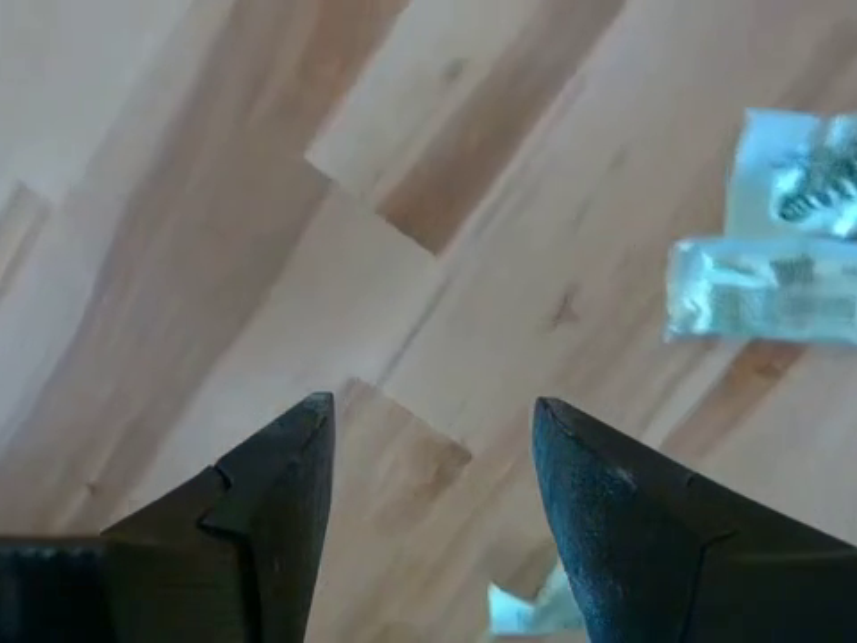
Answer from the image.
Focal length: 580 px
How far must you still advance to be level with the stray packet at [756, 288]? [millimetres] 56 mm.
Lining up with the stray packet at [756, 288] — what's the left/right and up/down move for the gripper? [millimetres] Right: 91 mm and up: 11 mm.
